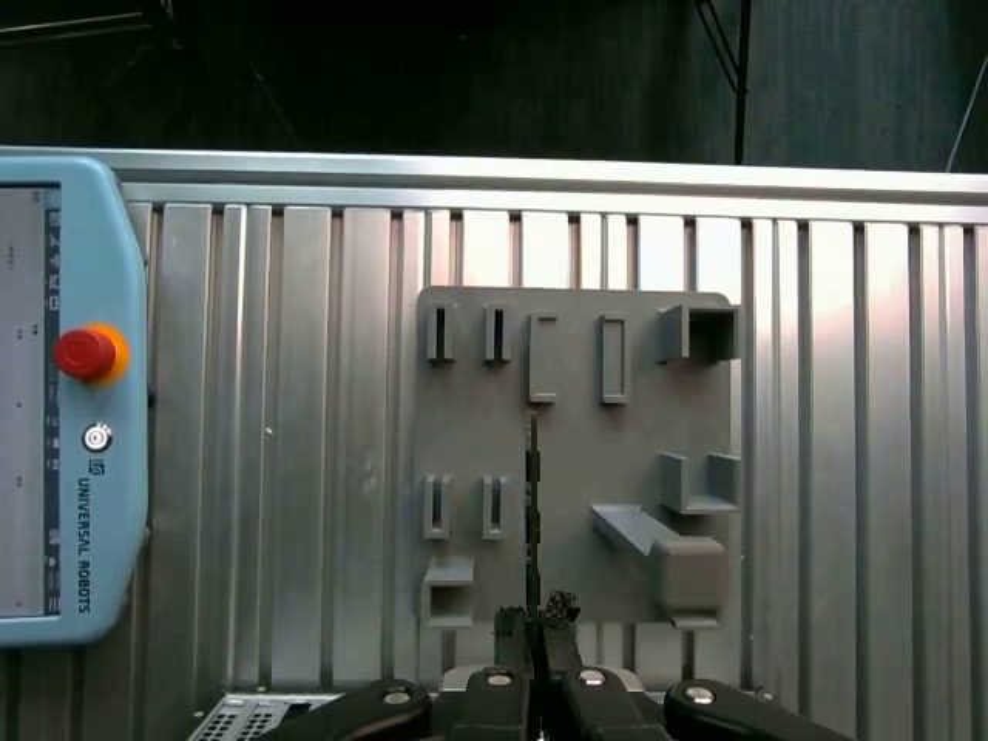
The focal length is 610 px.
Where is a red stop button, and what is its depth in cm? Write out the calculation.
Location: (84, 351)
Edge pixels: (85, 329), (85, 380)
Size in pixels = 380 - 329 = 51 px
True size ~ 2.9 cm
Distance = focal length * true size / size in pixels = 610 * 2.9 / 51 = 34.7 cm
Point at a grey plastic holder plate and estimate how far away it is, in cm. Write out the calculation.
Location: (622, 374)
Edge pixels: (415, 457), (736, 463)
Size in pixels = sqrt((736 - 415)**2 + (463 - 457)**2) = 321 px
True size ~ 20.0 cm
Distance = focal length * true size / size in pixels = 610 * 20.0 / 321 = 38.0 cm
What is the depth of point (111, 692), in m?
0.39
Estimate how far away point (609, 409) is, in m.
0.40
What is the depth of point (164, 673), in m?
0.39
